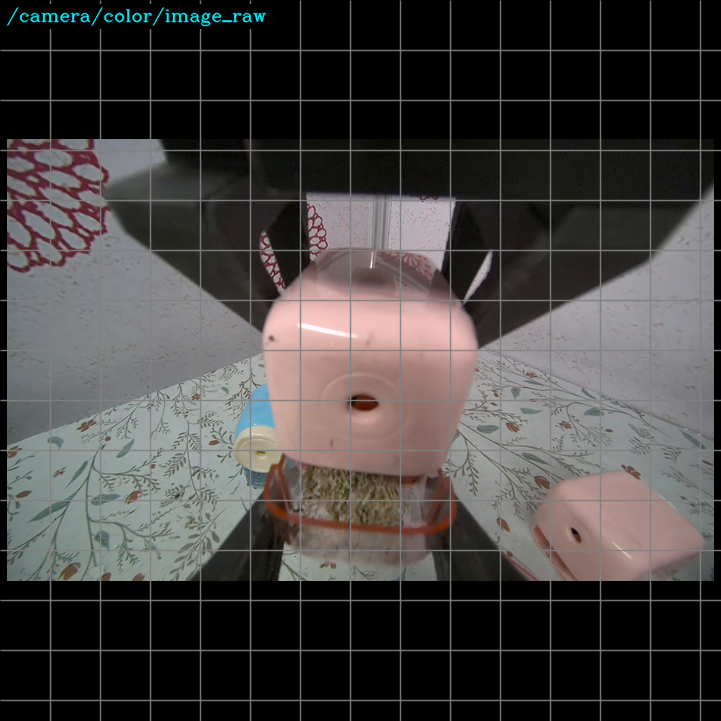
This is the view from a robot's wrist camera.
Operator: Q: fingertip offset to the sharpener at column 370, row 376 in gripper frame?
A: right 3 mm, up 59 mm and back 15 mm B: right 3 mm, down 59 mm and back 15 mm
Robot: A
